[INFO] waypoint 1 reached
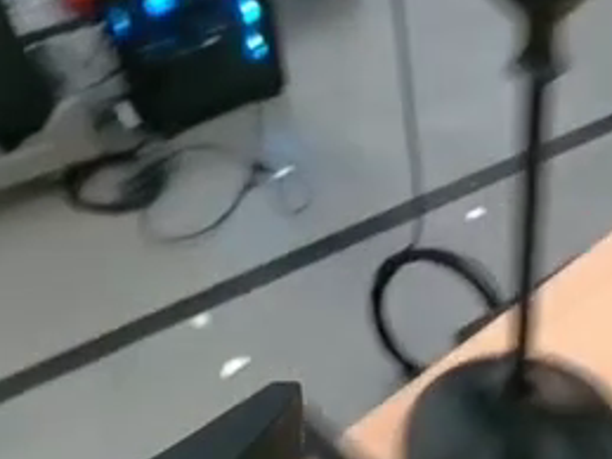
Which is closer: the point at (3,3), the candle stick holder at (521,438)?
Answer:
candle stick holder at (521,438)
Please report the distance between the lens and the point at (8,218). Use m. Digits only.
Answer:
2.2
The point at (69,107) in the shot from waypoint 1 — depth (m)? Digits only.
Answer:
2.2
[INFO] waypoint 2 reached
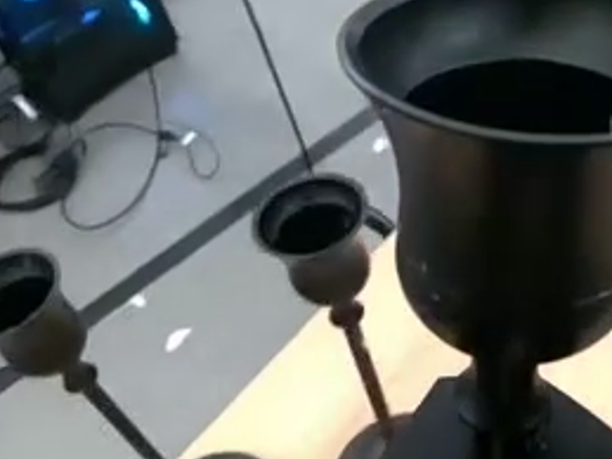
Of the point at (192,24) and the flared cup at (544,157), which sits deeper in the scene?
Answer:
point at (192,24)
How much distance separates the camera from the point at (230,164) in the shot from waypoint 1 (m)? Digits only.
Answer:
2.3
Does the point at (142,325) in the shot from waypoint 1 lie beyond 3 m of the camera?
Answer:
Nope
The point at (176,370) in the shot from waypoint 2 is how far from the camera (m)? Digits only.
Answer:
1.7
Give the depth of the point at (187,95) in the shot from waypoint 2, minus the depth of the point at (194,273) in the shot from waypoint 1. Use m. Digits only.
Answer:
0.5
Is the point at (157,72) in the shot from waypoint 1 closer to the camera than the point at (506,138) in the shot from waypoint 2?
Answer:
Nope
